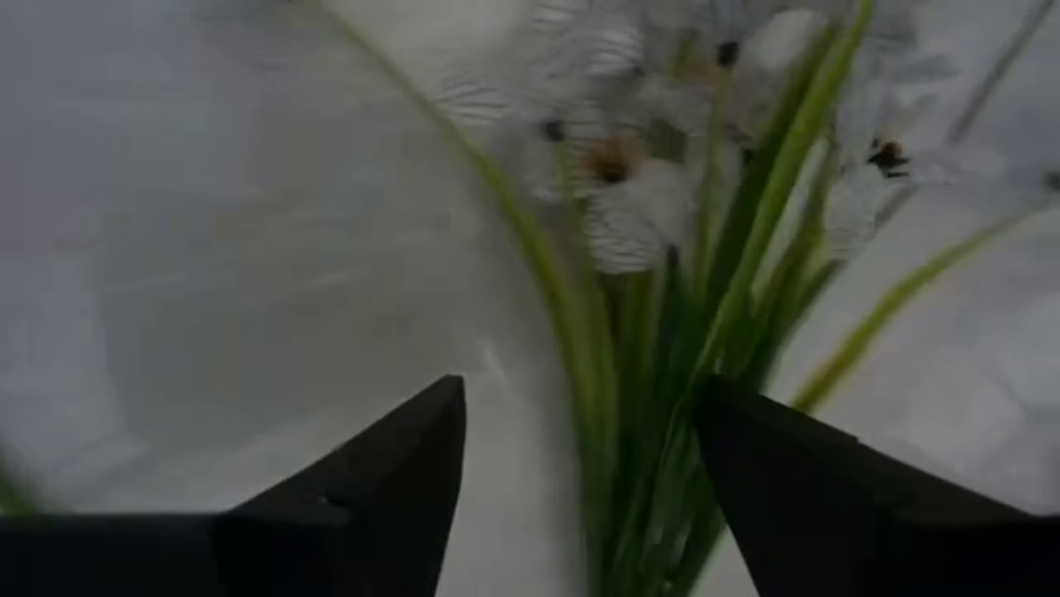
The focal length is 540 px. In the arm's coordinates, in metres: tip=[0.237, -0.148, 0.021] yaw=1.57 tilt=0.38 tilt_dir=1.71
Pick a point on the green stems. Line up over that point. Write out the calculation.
Green stems: pixel (663, 382)
Going straight down, the gripper lands at: (534, 350)
Error right in the picture ≈ 0.024 m
Error up in the picture ≈ -0.004 m
Picture right, in the arm's axes = (cos(yaw), sin(yaw)) = (cos(1.57), sin(1.57)) = (0.001, 1.000)
Picture up, in the arm's axes = (-sin(yaw), cos(yaw)) = (-1.000, 0.001)
Move = error right × picture right + error up × picture up = 0.024 × (0.001, 1.000) + (-0.004) × (-1.000, 0.001) = (0.004, 0.024) m
New position = tip + move = (0.237, -0.148) + (0.004, 0.024) = (0.241, -0.124) m
Length of the move = √(0.004² + 0.024²) = 0.024 m
Lined up before the move (within 0.02 m)? 0.024 ≥ 0.02, so no
